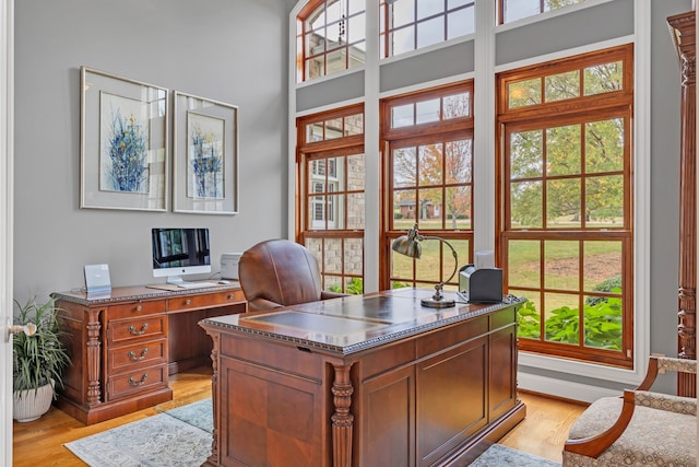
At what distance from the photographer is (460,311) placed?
248 centimetres

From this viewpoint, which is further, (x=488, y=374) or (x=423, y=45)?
(x=423, y=45)

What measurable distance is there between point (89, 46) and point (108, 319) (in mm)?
2208

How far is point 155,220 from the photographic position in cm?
412

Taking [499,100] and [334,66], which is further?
[334,66]

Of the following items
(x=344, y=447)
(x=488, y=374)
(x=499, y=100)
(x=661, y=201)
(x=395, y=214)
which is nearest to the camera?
(x=344, y=447)

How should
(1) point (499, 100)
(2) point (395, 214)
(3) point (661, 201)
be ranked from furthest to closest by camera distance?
(2) point (395, 214), (1) point (499, 100), (3) point (661, 201)

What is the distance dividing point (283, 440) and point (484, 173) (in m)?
2.80

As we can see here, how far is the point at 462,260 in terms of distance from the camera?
13.6 feet

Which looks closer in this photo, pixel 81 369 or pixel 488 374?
pixel 488 374

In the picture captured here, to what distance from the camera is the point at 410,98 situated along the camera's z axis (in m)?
4.47

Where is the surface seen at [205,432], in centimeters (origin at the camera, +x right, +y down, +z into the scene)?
(-92, 127, 293)

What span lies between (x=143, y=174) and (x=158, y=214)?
0.38 m

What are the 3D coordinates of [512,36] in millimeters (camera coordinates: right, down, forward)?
(1349, -1624, 3789)

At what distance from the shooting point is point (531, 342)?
3795 millimetres

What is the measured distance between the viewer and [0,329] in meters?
1.13

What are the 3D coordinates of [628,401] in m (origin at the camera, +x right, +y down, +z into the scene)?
(1.04, 0.63, 1.72)

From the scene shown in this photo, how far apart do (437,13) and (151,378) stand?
4.00 meters

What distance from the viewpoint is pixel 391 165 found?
183 inches

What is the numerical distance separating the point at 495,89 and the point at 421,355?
2668mm

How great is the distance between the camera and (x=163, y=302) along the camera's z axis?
349 centimetres

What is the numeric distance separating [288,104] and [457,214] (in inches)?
97.0

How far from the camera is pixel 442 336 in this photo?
7.38ft
